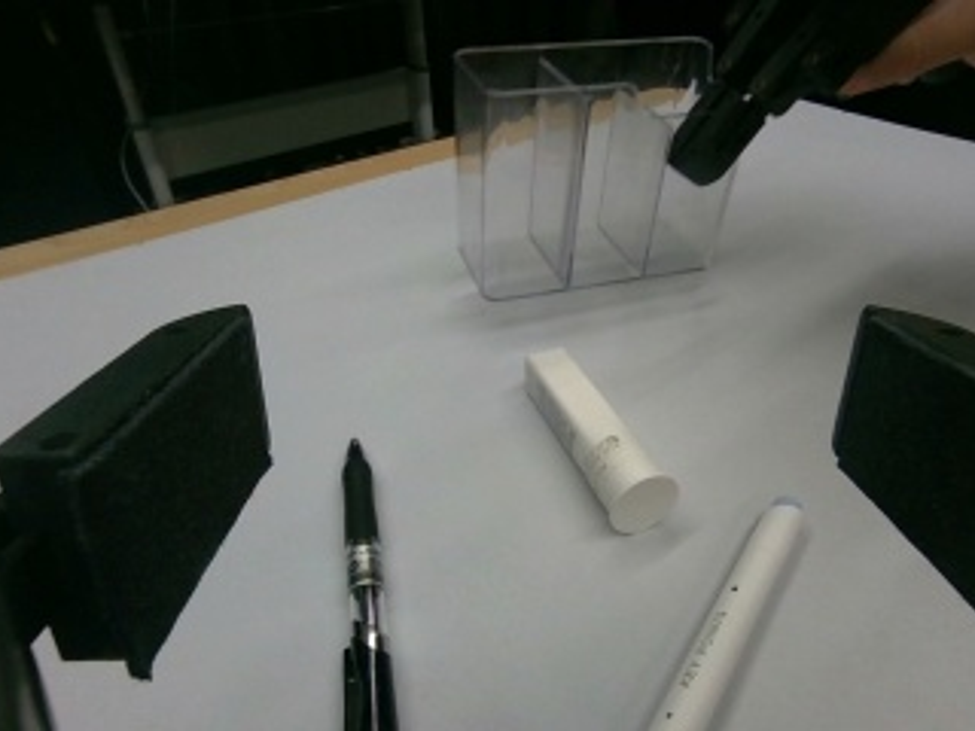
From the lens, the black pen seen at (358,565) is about 8.5 inches away.
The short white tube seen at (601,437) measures 0.9 inches across.
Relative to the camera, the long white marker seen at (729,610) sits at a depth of 7.8 inches.
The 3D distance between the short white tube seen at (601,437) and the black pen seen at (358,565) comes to 3.8 inches.
